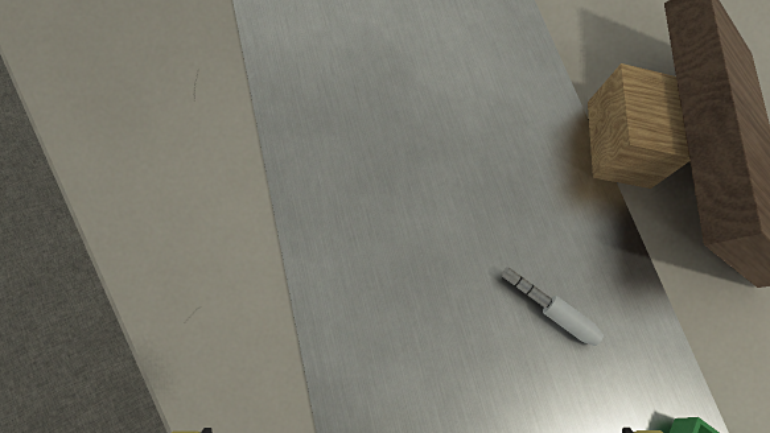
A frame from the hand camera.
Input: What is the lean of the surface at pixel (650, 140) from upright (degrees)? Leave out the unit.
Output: 90
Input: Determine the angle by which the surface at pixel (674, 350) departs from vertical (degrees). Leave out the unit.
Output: 90
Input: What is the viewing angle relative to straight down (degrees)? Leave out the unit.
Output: 26
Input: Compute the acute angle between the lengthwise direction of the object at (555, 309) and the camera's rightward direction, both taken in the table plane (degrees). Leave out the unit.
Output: 36
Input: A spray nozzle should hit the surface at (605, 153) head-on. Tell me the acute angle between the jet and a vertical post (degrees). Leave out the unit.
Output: 90
